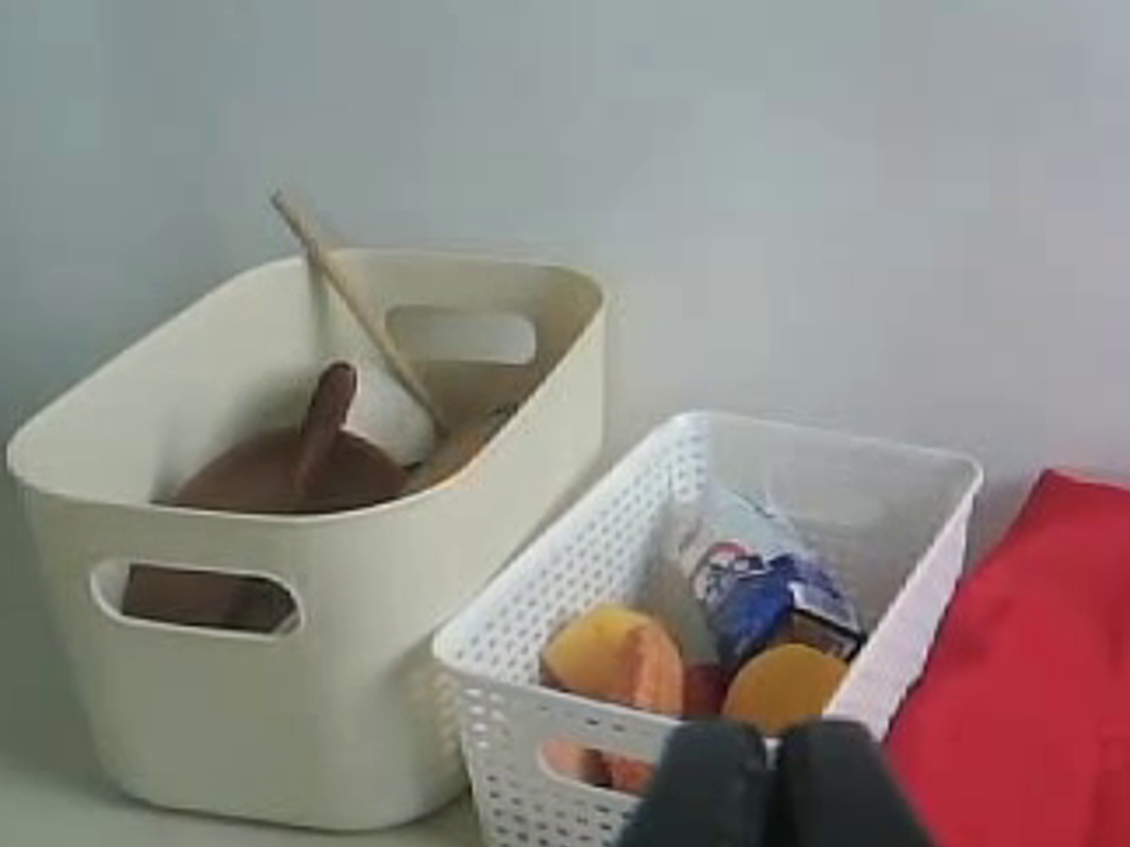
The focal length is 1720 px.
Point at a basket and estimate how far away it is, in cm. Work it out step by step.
Position in the image: (313, 722)
Endpoints: (27, 510), (508, 553)
Size in pixels = √((508 − 27)² + (553 − 510)²) = 483 px
True size ≈ 16.9 cm
Distance from the camera = focal length × true size / size in pixels = 1720 × 16.9 / 483 = 60.2 cm
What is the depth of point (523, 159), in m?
0.778
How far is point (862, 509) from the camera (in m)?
0.756
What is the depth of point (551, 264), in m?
0.792
